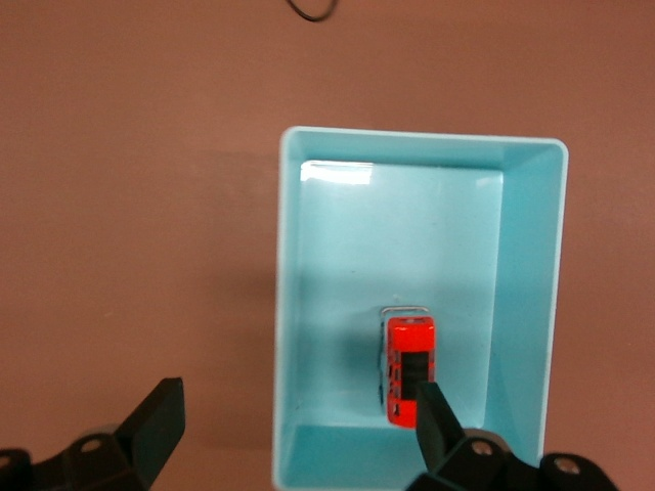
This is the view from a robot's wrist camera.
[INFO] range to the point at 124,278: 42.8 cm
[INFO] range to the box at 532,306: 36.4 cm
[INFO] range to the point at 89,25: 40.9 cm
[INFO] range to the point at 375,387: 44.2 cm
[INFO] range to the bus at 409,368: 37.1 cm
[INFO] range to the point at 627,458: 45.1 cm
